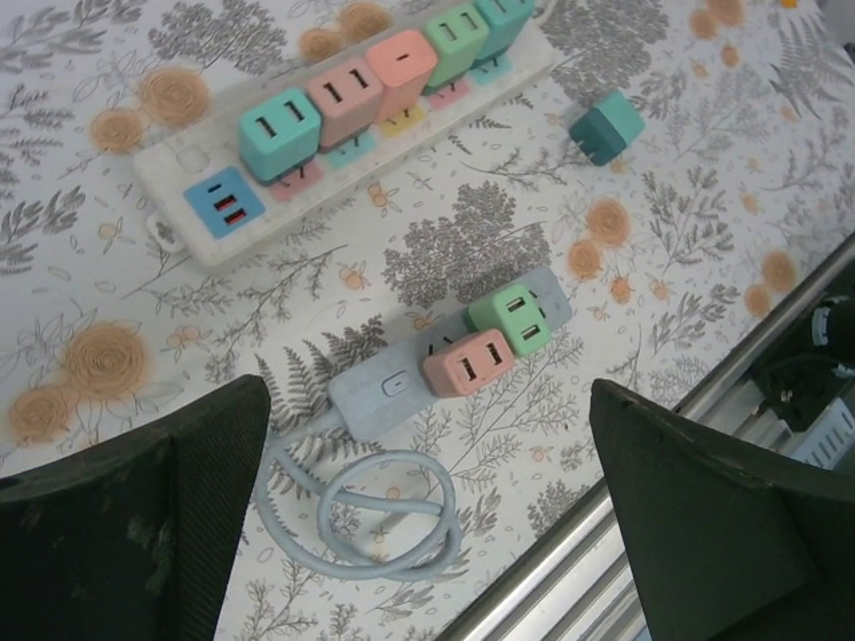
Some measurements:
Prompt: If a divider were set up midway between the grey strip at (381, 387) and the green plug at (520, 319), which compartment would the grey strip at (381, 387) end up in, from the camera's view: left or right?
Response: left

Prompt: Which way would a fan aimed from the grey strip at (381, 387) at the green plug at (520, 319) push the air, right or left as seen by the camera?
Response: right

